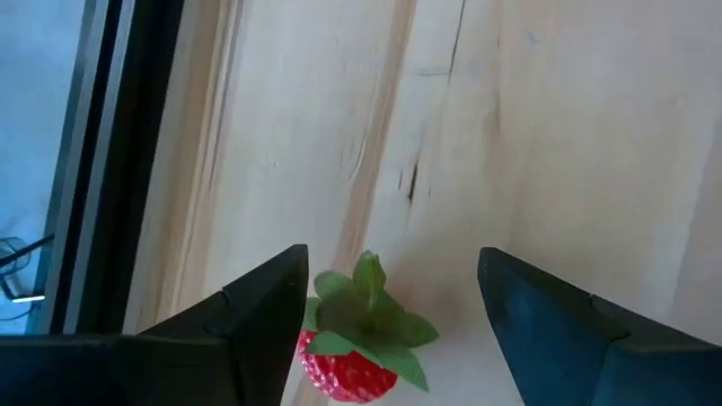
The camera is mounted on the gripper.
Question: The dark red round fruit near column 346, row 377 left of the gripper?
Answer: Yes

